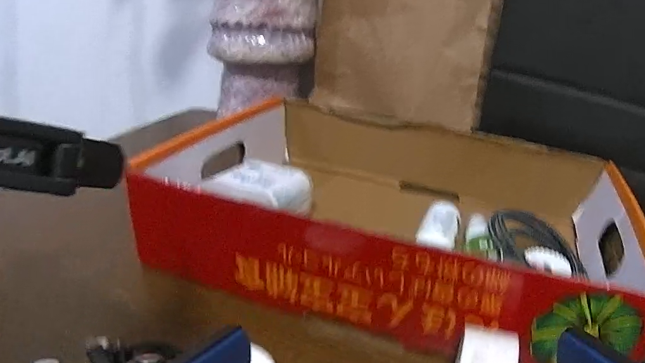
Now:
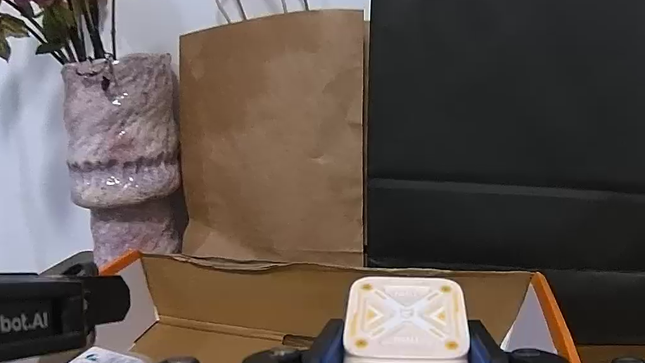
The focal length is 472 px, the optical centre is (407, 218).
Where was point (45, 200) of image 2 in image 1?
[158, 61]
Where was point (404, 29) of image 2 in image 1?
out of view
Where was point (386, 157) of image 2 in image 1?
[508, 56]
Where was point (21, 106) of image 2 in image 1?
out of view
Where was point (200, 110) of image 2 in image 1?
out of view
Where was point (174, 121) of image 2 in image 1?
[316, 2]
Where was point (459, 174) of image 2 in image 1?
[561, 80]
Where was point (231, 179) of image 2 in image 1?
[365, 56]
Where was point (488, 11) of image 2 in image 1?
out of view
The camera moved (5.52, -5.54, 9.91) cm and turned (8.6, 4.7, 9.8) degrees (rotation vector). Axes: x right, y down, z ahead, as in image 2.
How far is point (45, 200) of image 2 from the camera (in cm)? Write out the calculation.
Same point in image 1: (158, 61)
Lens distortion: too large to triangulate
Estimated depth ≈ 57.1 cm
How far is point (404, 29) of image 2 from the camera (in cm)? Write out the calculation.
Same point in image 1: out of view, so can't triangulate
Estimated depth ≈ 33.0 cm
